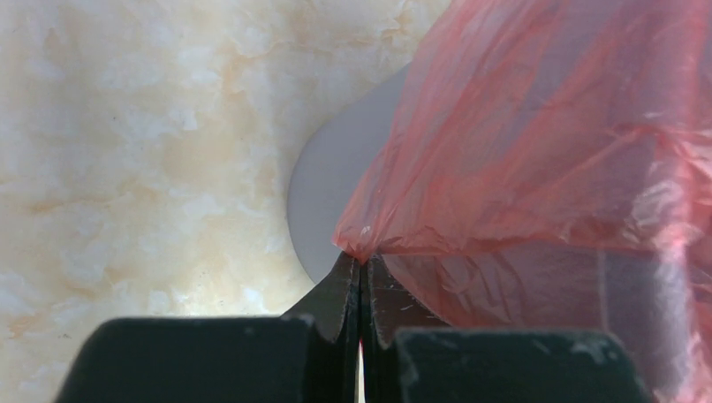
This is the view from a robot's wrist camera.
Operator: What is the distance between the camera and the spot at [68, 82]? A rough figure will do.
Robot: The camera is 10 inches from the spot at [68, 82].
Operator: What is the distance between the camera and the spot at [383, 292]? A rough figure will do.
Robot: The camera is 4 inches from the spot at [383, 292].
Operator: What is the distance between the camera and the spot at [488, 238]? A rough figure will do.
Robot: The camera is 8 inches from the spot at [488, 238].
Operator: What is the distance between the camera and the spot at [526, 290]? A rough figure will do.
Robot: The camera is 8 inches from the spot at [526, 290].
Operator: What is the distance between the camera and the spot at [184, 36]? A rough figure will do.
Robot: The camera is 11 inches from the spot at [184, 36].
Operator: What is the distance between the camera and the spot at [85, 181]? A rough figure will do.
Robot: The camera is 10 inches from the spot at [85, 181].
